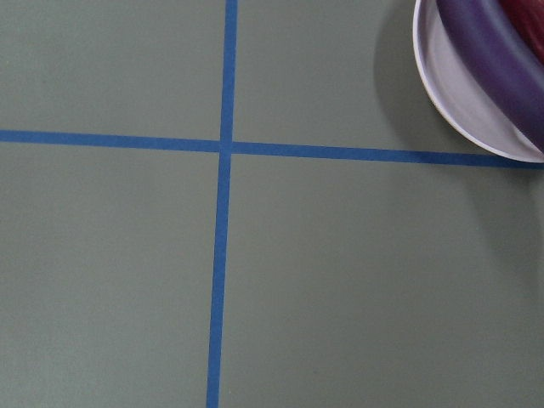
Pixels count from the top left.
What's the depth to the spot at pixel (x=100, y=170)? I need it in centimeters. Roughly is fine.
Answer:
32 centimeters
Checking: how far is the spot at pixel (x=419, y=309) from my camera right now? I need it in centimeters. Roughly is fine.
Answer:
33 centimeters
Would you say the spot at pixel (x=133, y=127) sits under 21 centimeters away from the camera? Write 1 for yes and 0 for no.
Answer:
0
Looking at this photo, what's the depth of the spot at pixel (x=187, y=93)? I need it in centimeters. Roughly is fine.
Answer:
32 centimeters
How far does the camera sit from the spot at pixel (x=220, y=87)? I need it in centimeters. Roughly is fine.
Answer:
33 centimeters
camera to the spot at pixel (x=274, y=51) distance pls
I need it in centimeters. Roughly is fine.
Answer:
33 centimeters
